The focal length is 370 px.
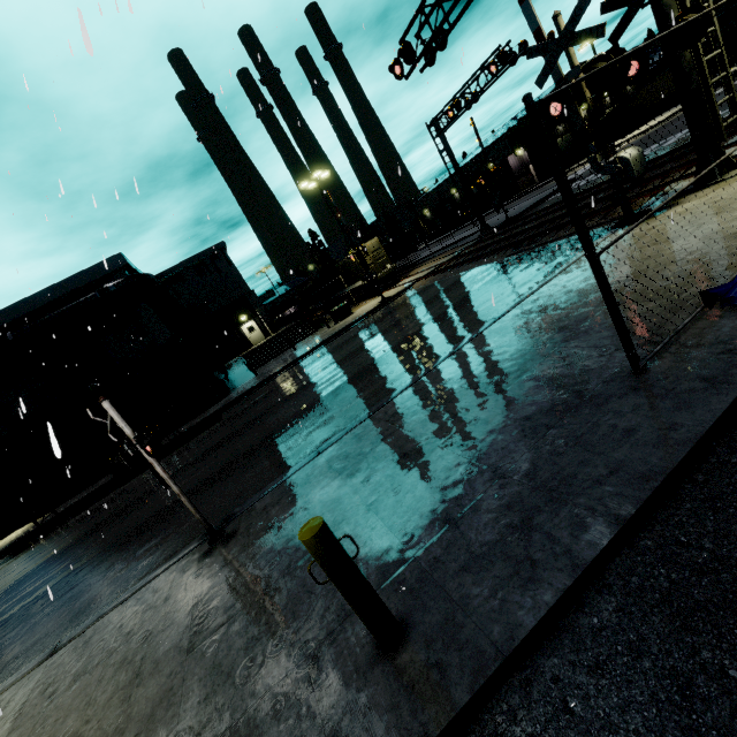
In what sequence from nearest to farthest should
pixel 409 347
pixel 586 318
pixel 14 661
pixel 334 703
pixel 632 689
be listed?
pixel 632 689 < pixel 334 703 < pixel 586 318 < pixel 14 661 < pixel 409 347

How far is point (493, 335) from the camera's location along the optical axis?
7676 millimetres

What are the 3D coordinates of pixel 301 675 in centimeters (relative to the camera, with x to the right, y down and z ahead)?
(-56, 254, 305)

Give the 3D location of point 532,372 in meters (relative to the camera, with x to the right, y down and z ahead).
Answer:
(2.42, 0.06, 5.43)

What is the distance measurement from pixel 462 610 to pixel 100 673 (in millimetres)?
4829

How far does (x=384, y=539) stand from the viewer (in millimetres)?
3965

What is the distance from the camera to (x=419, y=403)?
6.63 meters

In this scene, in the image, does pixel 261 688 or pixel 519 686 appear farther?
pixel 261 688

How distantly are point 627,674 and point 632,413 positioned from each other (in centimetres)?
231

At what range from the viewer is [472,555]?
318cm

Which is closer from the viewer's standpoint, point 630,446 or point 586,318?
point 630,446

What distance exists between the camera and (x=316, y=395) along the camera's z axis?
12.6 metres

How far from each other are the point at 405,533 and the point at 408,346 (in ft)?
27.4

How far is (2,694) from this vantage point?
17.7 feet

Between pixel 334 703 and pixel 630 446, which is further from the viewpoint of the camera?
pixel 630 446

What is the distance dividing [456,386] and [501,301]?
5.28m

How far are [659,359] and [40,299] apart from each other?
2762cm

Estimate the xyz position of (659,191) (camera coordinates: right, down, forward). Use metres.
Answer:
(8.99, -5.47, 11.40)

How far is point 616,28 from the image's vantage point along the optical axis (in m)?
8.40

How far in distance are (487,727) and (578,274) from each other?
8328 millimetres

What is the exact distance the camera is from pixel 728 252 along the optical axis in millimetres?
5457

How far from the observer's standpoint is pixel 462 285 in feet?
52.9

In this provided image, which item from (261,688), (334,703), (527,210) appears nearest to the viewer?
(334,703)
